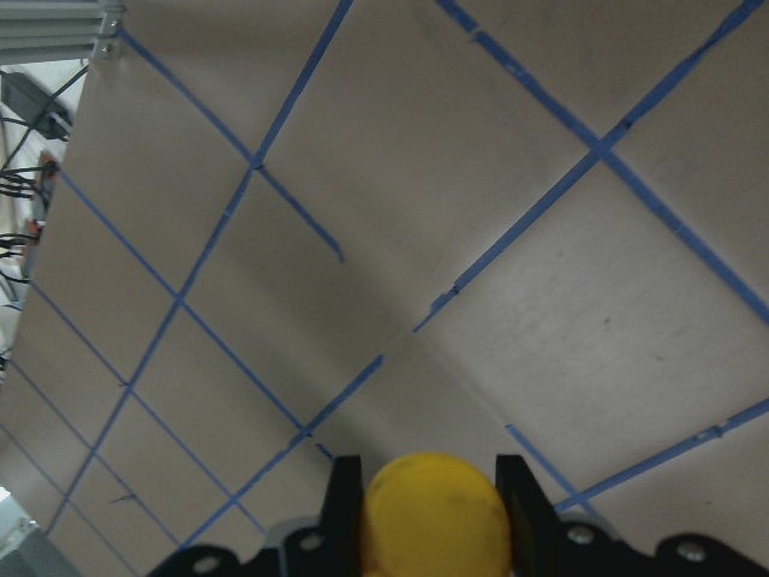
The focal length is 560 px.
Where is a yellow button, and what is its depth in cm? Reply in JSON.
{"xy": [434, 517], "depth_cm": 14.2}
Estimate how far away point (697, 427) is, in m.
0.48
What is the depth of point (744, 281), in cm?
41.9
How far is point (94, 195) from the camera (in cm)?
72.9
